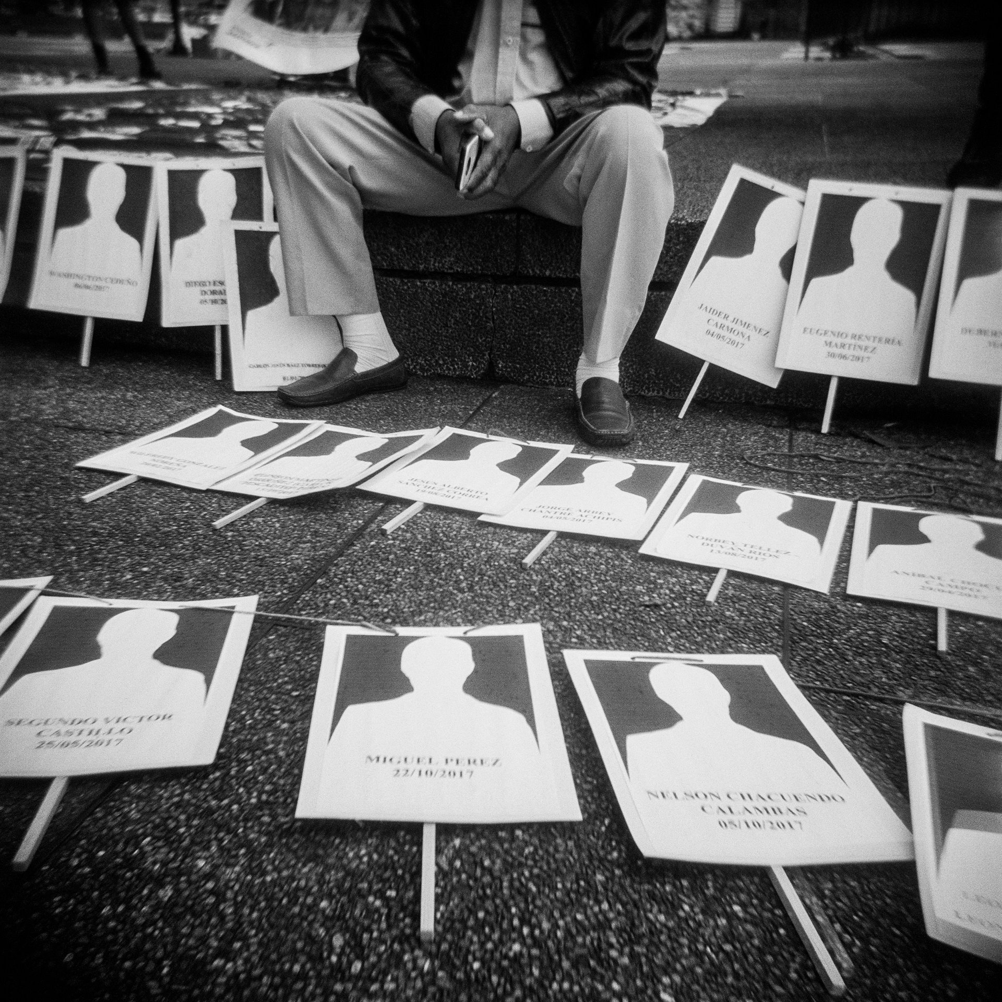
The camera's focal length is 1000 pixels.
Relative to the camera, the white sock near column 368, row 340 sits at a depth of 2.11 m.
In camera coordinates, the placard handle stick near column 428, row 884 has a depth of 0.87 m.
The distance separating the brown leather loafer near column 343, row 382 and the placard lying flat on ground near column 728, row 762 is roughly 1.29 m.
